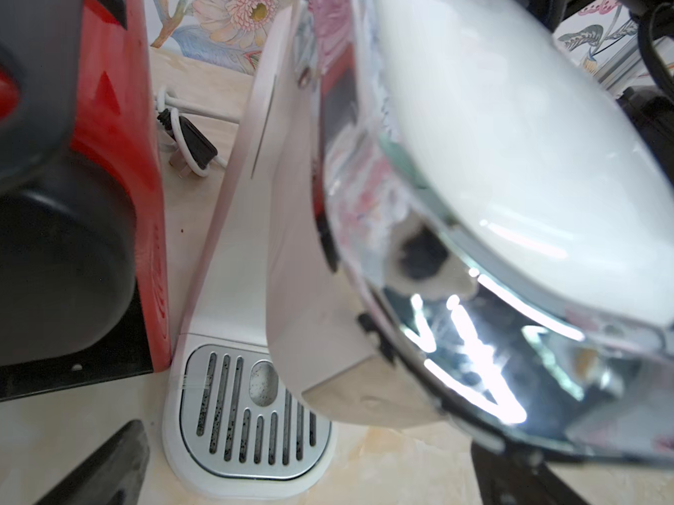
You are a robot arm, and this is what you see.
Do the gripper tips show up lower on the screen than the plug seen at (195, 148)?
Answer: Yes.
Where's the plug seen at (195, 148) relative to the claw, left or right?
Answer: Left.
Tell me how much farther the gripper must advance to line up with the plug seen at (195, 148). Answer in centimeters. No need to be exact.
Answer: 26 cm.
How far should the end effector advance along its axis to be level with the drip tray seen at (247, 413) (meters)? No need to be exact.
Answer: 0.09 m.
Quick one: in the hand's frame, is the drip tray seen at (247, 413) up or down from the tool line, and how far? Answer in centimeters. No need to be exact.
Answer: Down by 10 cm.
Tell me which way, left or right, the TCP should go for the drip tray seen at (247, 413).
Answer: Left.
